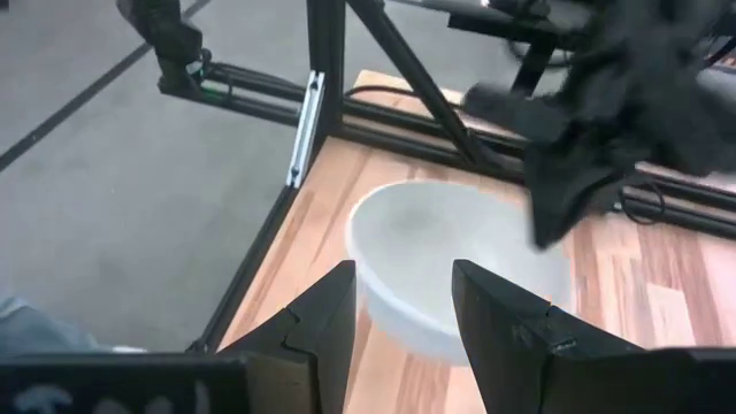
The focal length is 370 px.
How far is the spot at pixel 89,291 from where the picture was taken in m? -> 1.236
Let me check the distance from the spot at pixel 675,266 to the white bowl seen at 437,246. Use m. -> 0.393
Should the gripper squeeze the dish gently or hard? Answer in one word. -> Gently
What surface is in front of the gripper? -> It is a light wooden tabletop with a striped grain.
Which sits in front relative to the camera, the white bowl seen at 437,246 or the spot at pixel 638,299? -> white bowl seen at 437,246
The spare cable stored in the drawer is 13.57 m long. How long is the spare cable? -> The spare cable is 13.57 m long.
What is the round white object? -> It is a bowl.
